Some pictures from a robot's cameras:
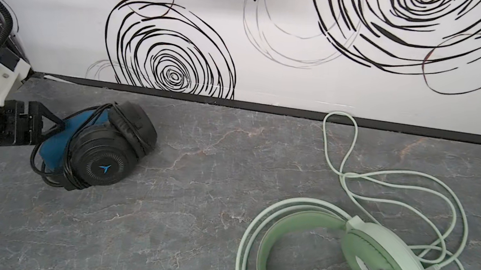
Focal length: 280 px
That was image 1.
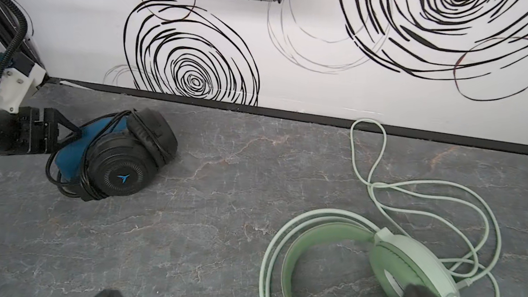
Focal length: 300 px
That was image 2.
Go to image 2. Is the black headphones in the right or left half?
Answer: Left.
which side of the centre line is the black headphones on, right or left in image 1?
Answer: Left.
